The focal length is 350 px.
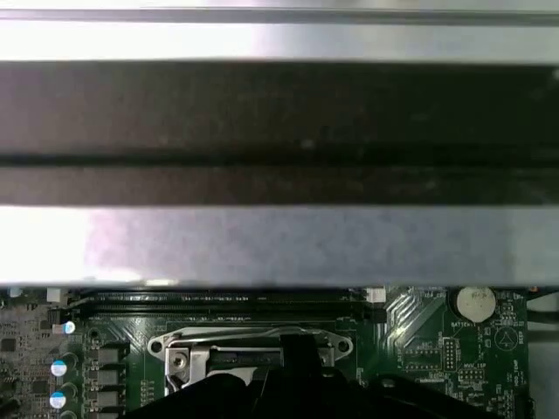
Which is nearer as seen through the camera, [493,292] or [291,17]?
[493,292]

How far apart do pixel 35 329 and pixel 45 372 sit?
0.022m

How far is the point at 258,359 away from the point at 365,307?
0.059 meters

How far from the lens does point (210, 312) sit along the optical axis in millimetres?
174

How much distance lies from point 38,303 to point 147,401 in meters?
0.074

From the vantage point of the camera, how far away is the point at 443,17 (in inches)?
8.06

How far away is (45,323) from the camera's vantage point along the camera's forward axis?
0.173 meters

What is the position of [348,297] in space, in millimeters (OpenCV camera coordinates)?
(35, 42, 174)

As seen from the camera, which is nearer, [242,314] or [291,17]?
[242,314]

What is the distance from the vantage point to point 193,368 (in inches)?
6.54

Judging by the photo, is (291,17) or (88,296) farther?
(291,17)

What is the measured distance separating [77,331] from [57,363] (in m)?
0.016

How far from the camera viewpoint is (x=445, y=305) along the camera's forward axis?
6.98 inches

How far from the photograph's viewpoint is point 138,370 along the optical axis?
17.3cm

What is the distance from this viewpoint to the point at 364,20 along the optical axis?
0.204m

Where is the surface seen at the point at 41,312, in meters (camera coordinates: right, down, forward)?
(-0.120, 0.051, 0.173)

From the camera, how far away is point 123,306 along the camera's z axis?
17.4cm

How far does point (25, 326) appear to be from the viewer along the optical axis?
17.3 cm

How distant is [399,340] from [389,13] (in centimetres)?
18.6

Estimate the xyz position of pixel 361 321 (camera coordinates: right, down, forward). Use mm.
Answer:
(42, 55, 176)

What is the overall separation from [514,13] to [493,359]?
0.200m
